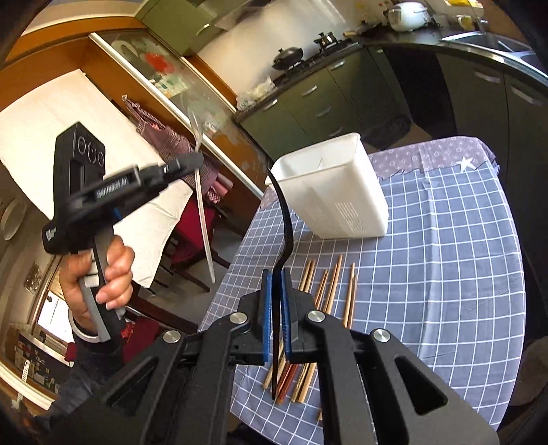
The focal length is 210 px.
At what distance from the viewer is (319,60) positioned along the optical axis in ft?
4.17

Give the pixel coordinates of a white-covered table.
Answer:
(42, 128)

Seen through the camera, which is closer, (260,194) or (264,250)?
(264,250)

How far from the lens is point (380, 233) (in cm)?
29.2

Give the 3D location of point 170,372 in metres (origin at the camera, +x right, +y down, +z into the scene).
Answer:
(-0.033, 0.048, 0.051)

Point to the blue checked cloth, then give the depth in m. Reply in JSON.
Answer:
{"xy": [445, 260], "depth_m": 0.205}

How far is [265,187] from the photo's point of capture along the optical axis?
161.6cm

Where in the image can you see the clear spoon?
(200, 196)

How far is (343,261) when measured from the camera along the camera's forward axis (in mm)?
321

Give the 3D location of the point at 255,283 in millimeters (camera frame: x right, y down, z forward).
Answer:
(-34, 117, 421)

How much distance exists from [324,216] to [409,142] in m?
1.51

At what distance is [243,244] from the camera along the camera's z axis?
0.53 meters

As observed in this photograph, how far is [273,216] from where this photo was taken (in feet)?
1.73

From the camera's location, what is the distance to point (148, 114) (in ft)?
3.42

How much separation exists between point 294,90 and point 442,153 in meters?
1.45

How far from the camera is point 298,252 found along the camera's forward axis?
0.40 m

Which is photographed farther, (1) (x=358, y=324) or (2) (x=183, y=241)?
(2) (x=183, y=241)

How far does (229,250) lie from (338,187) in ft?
5.84

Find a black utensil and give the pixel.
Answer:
(286, 219)

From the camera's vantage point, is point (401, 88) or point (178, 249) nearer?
point (401, 88)

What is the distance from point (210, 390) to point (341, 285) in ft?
0.93

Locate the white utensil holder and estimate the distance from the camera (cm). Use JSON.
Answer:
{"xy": [339, 192], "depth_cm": 25.2}
